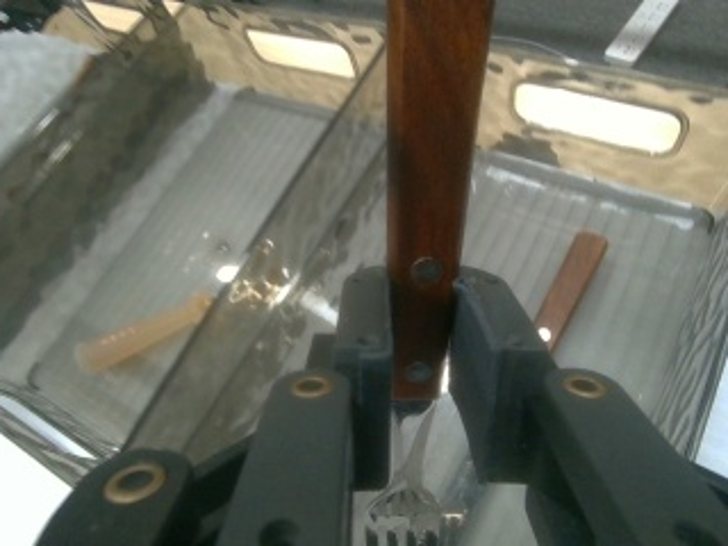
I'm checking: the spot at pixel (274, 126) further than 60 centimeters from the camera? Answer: No.
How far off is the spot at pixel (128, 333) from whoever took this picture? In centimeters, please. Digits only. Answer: 29.2
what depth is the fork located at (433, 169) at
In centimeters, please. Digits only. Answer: 7.9
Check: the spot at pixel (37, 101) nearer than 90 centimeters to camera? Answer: Yes.
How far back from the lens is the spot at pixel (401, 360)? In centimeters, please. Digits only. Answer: 9.4
